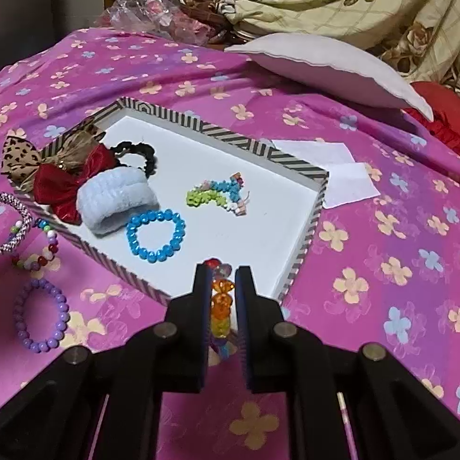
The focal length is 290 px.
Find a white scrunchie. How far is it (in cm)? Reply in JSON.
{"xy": [119, 193], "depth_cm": 27.2}
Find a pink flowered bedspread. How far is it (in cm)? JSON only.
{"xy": [431, 269], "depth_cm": 29.0}
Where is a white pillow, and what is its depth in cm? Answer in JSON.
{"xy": [324, 63], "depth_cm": 46.8}
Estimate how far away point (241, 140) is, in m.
0.372
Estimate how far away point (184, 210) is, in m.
0.321
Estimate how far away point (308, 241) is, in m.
0.264
